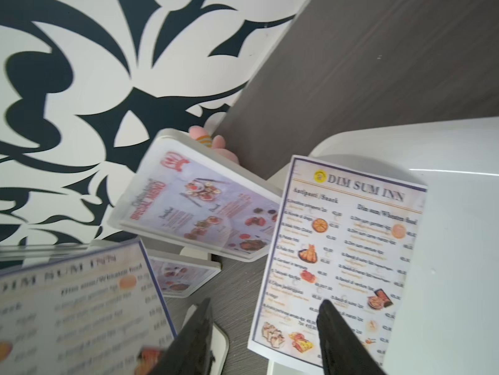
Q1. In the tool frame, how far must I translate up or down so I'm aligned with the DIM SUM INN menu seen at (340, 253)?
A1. down 66 mm

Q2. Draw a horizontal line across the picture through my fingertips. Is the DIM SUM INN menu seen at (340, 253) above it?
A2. yes

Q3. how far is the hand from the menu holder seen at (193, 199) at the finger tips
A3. 154 mm

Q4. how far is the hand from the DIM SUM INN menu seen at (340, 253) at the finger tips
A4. 143 mm

